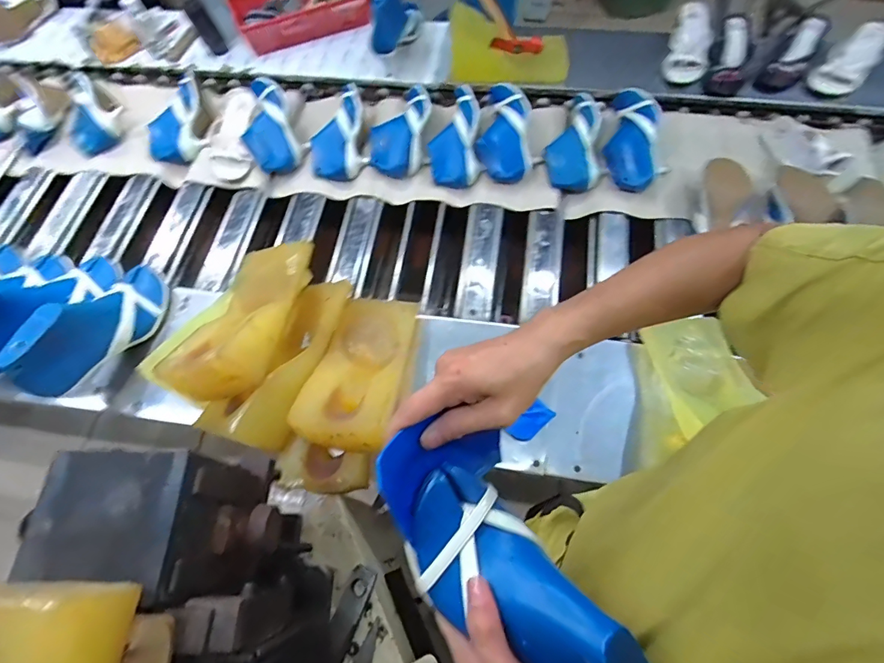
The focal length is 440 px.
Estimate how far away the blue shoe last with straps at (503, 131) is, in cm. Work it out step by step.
Edge pixels: (501, 83), (504, 183)
Physical size ≈ 21.5 cm
Apparent size = √((504 - 501)² + (183 - 83)²) = 100 px
Depth = focal length × physical size / apparent size = 440 × 21.5 / 100 = 94.6 cm
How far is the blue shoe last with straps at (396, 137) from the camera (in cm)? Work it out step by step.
Edge pixels: (413, 86), (396, 178)
Physical size ≈ 20.8 cm
Apparent size = √((413 - 396)² + (178 - 86)²) = 94 px
Depth = focal length × physical size / apparent size = 440 × 20.8 / 94 = 97.4 cm
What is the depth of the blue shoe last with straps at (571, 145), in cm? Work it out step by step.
Edge pixels: (578, 93), (574, 193)
Physical size ≈ 21.6 cm
Apparent size = √((578 - 574)² + (193 - 93)²) = 100 px
Depth = focal length × physical size / apparent size = 440 × 21.6 / 100 = 95.0 cm
